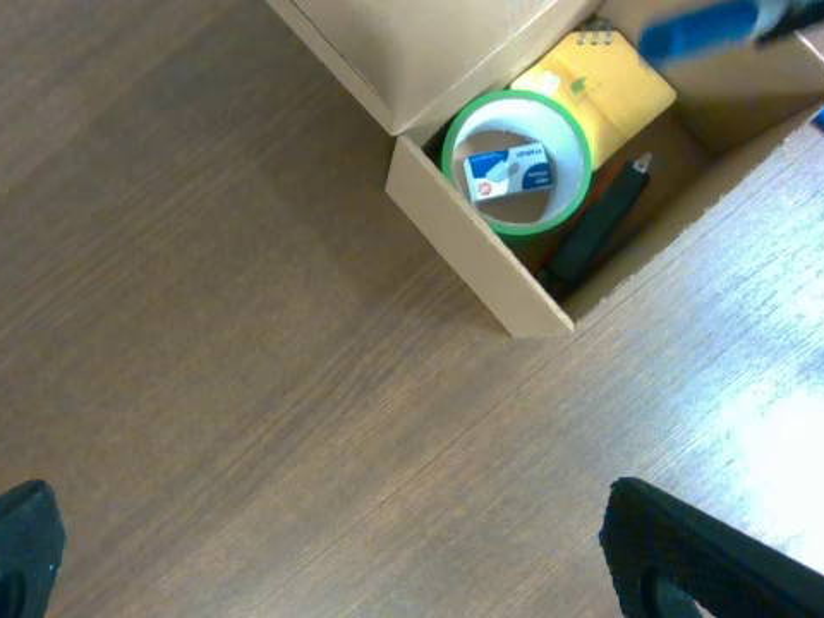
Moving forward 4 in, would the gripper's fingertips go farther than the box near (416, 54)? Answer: No.
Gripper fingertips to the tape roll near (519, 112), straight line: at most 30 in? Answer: Yes.
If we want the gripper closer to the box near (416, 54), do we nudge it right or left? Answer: Right.
